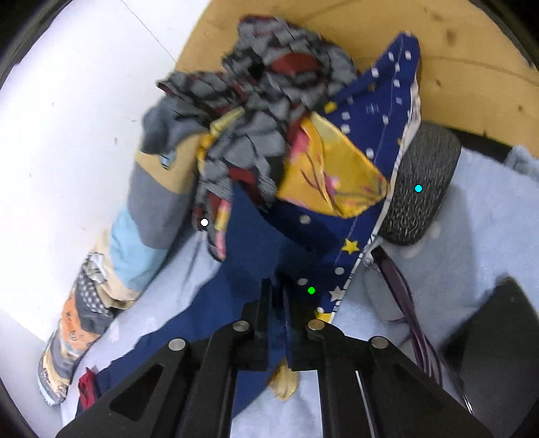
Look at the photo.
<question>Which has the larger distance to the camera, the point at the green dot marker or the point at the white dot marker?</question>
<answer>The point at the white dot marker</answer>
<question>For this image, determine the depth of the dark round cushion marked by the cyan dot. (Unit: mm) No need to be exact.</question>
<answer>139 millimeters</answer>
